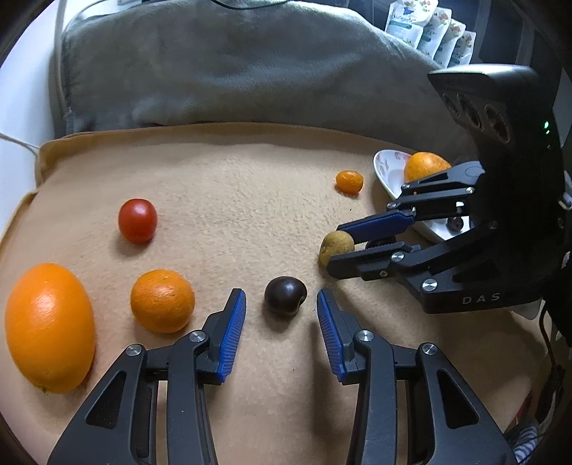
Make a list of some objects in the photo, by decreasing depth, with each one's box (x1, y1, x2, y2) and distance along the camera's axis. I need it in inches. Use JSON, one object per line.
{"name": "red cherry tomato", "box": [118, 199, 157, 244], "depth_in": 4.9}
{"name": "dark cherry", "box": [264, 276, 307, 317], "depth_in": 4.6}
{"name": "large orange", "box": [130, 269, 195, 333], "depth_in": 3.6}

